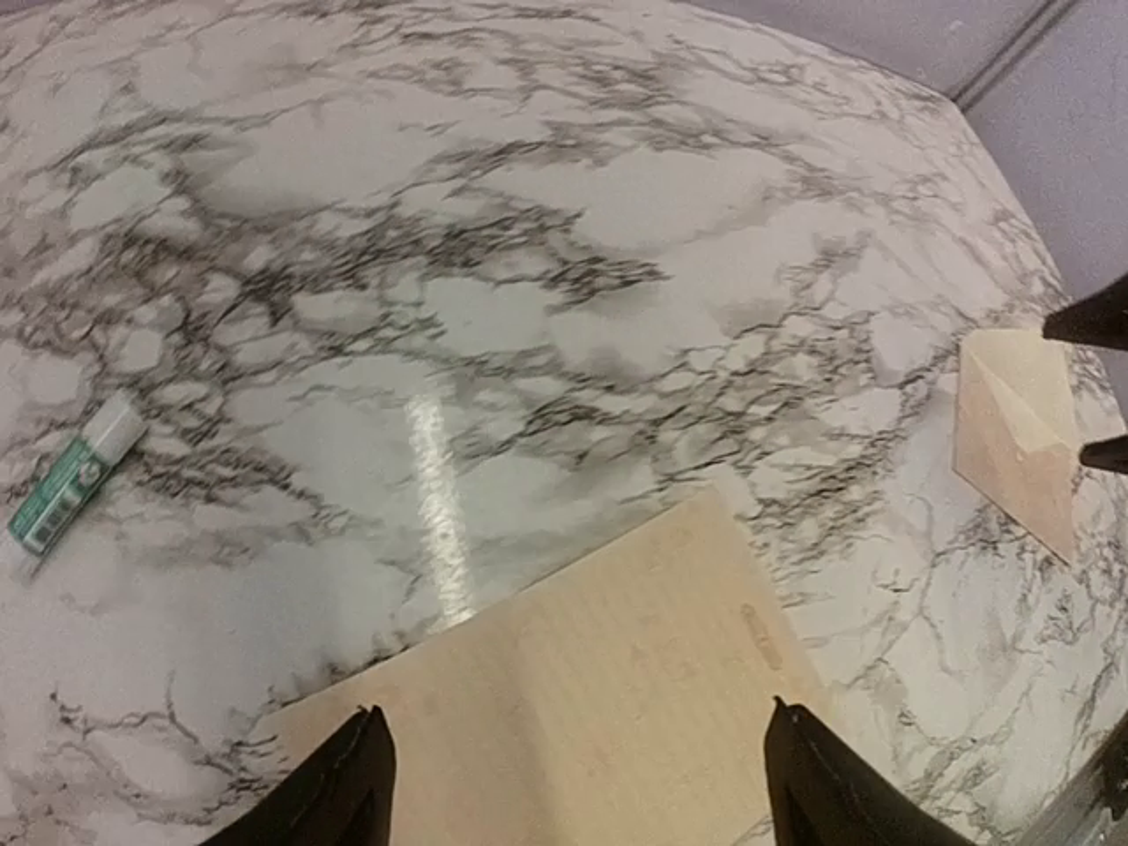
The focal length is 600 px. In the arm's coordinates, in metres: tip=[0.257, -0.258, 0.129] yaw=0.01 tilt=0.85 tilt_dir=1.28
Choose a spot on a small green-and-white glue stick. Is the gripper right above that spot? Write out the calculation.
Small green-and-white glue stick: at (111, 432)
Spot straight below the gripper: (475, 696)
Offset right in the image ≈ -0.148 m
Offset up in the image ≈ 0.081 m
Image right, in the arm's axes = (cos(yaw), sin(yaw)) = (cos(0.01), sin(0.01)) = (1.000, 0.010)
Image up, in the arm's axes = (-sin(yaw), cos(yaw)) = (-0.010, 1.000)
Move = offset right * image right + offset up * image up = -0.148 * (1.000, 0.010) + 0.081 * (-0.010, 1.000) = (-0.149, 0.080) m
Goal = tip + move = (0.257, -0.258) + (-0.149, 0.080) = (0.108, -0.178) m
Length of the move = sqrt((-0.149)^2 + 0.080^2) = 0.169 m
Lined up (within 0.02 m)? 0.169 >= 0.02, so no
